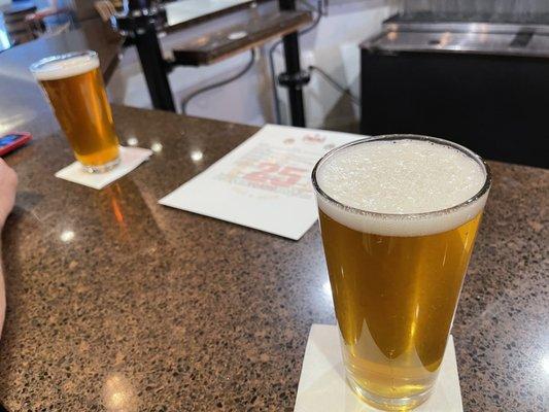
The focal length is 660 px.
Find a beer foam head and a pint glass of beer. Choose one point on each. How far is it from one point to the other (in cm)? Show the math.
Beer foam head: pixel (401, 186), depth: about 35.3 cm
Pint glass of beer: pixel (397, 256), depth: about 34.3 cm
Offset in the image plane: about 3.7 cm
Depth offset = 35.3 - 34.3 = 1.0 cm
Distance = sqrt(offset in the image plane^2 + depth offset^2) = sqrt(3.7^2 + 1.0^2) = 3.8 cm
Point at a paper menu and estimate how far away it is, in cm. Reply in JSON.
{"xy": [262, 180], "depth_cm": 61.0}
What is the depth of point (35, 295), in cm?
50.4
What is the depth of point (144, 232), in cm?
56.0
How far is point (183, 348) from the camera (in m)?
0.443
